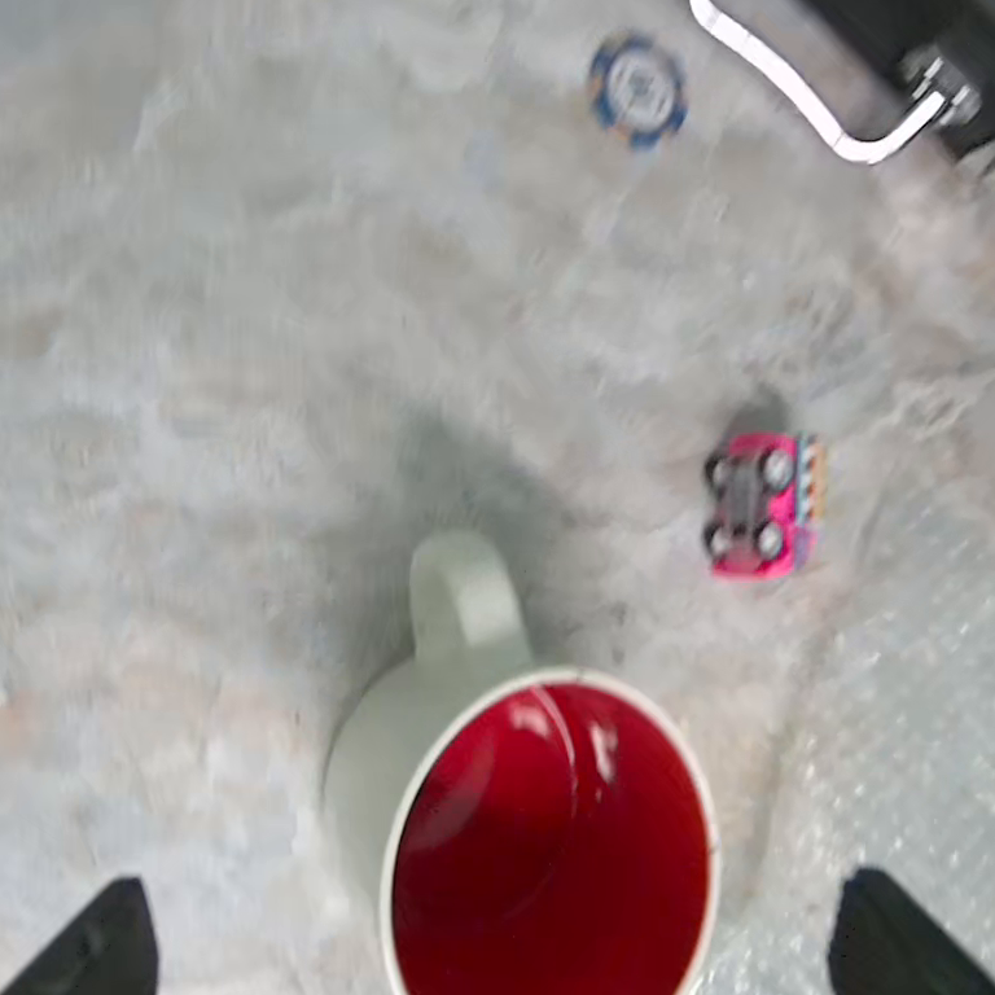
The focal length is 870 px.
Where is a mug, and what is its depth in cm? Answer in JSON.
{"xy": [518, 801], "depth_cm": 25.4}
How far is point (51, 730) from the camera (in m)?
0.237
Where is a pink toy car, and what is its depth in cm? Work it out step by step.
Position in the image: (768, 467)
Edges: (717, 504), (817, 506)
Apparent size = sqrt((817 - 717)^2 + (506 - 504)^2) = 100 px
Actual size: about 3.4 cm
Depth = focal length * actual size / apparent size = 870 * 3.4 / 100 = 29.6 cm
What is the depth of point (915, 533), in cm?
34.6
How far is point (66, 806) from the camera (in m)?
0.235
